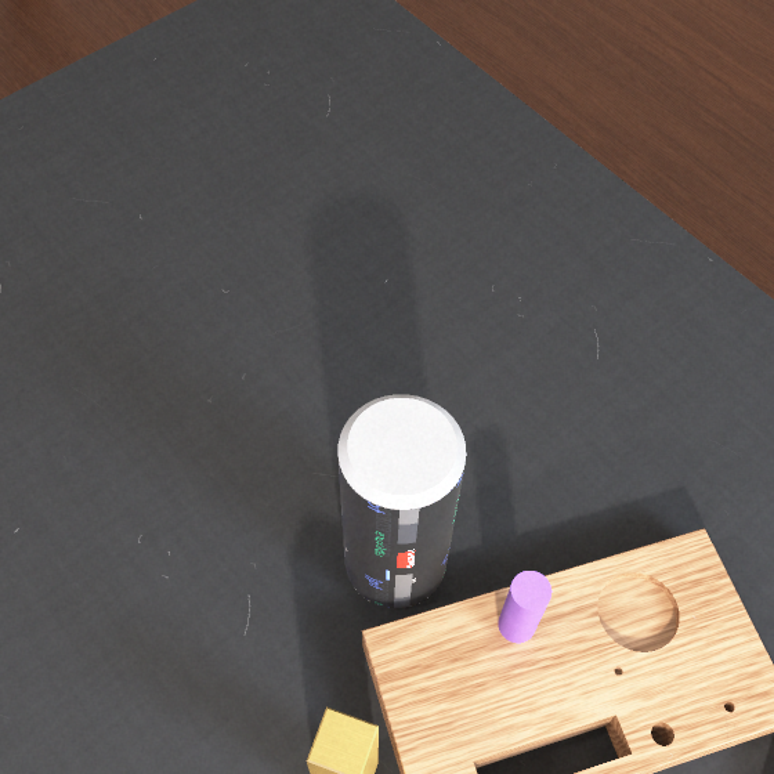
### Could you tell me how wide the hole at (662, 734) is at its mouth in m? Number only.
0.011

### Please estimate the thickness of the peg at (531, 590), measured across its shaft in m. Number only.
0.018

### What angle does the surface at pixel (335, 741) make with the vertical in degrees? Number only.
90

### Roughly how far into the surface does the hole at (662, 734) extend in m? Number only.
0.019

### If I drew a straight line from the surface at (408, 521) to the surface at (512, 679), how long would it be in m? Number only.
0.113

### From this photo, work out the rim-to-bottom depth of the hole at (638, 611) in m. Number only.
0.007

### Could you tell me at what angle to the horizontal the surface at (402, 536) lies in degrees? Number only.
90

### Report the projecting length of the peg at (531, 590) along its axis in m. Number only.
0.050

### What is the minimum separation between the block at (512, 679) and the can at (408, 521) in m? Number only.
0.010

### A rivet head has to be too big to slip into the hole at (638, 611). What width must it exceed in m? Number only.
0.040

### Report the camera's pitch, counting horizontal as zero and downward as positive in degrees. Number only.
59

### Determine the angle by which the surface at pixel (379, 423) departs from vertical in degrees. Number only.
90

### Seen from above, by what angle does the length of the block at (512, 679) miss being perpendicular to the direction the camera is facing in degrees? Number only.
17

